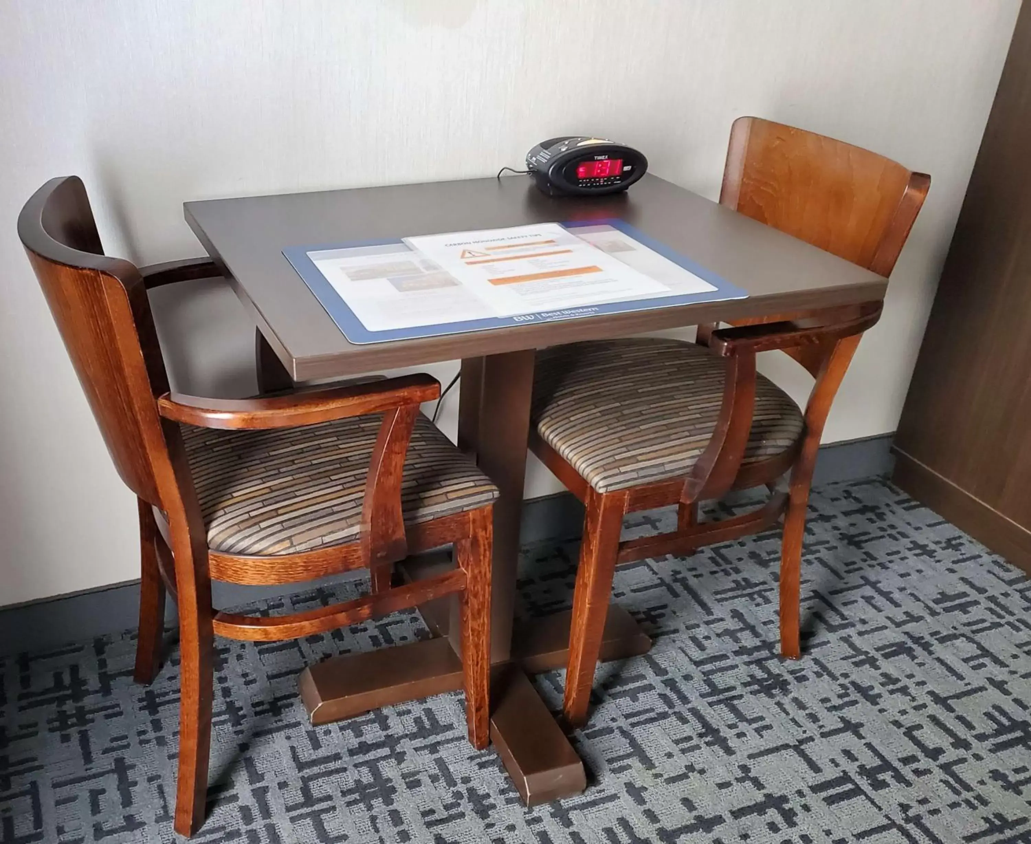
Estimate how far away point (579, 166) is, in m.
1.594
